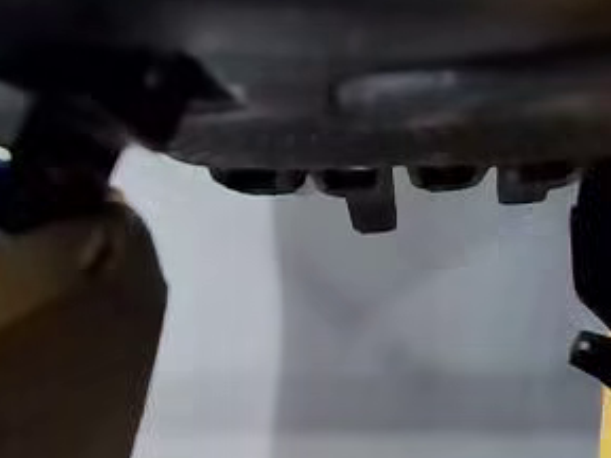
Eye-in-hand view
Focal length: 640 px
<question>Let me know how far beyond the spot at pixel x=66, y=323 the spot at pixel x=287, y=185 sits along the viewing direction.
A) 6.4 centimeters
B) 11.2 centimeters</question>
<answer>A)</answer>
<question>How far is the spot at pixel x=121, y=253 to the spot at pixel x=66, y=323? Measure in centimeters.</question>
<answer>1.0 centimeters</answer>
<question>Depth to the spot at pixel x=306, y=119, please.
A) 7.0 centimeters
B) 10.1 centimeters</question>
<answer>A)</answer>
